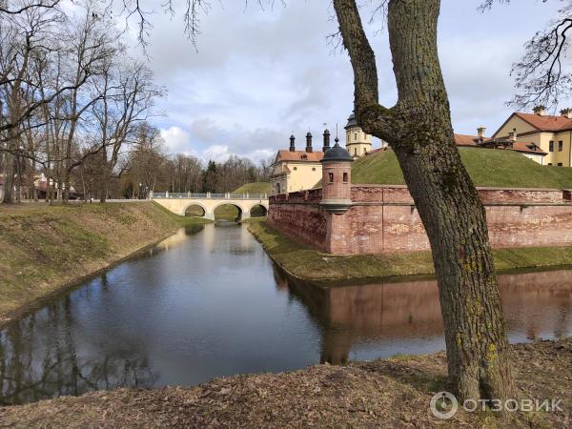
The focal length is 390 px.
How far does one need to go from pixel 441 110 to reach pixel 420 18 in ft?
3.11

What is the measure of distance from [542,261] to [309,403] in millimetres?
20501

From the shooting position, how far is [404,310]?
12.6m

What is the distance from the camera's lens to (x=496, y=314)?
3.95 metres

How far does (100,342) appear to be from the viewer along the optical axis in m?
9.63

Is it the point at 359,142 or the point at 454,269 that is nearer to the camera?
the point at 454,269

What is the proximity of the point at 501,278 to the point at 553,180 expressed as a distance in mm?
23665

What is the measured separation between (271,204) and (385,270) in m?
27.4

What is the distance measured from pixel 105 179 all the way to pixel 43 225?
1283 centimetres

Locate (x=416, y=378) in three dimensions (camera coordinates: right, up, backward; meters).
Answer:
(1.67, -2.11, -5.01)

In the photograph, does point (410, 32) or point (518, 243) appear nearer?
point (410, 32)

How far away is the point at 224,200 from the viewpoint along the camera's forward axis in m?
59.1

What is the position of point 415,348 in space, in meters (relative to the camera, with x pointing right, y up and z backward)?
(3.06, -3.17, -9.25)

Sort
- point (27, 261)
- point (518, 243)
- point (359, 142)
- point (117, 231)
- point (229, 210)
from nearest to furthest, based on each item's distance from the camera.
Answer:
point (27, 261)
point (518, 243)
point (117, 231)
point (359, 142)
point (229, 210)

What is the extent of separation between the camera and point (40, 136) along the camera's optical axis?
104 feet

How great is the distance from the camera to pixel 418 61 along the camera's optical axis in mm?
3957

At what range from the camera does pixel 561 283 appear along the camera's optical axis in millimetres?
16125

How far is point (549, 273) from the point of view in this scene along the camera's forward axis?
18344 mm

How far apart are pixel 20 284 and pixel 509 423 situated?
14596mm

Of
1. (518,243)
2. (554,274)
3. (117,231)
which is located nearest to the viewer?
(554,274)

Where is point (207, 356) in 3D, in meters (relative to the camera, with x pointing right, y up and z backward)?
(-1.79, -3.22, -8.88)

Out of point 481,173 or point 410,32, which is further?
point 481,173

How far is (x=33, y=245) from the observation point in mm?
16328
